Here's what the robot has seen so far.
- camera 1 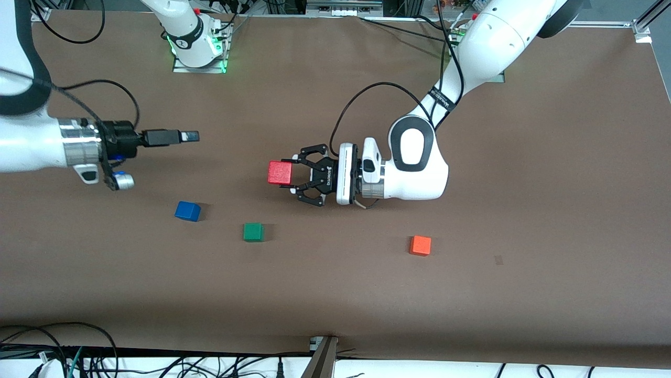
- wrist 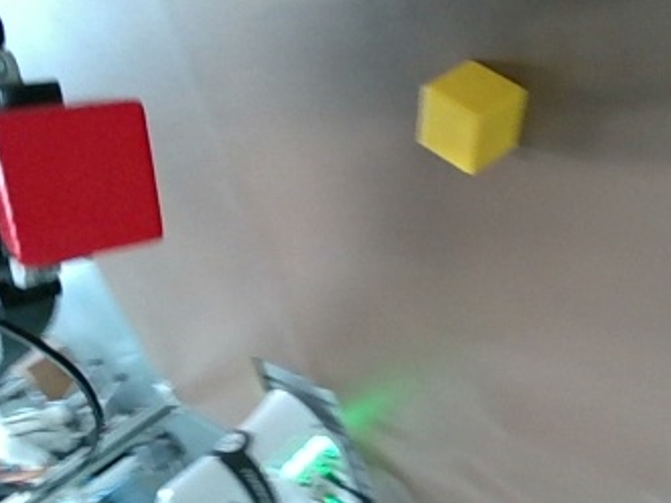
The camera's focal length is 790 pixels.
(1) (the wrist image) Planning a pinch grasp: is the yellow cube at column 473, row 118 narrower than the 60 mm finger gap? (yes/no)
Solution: no
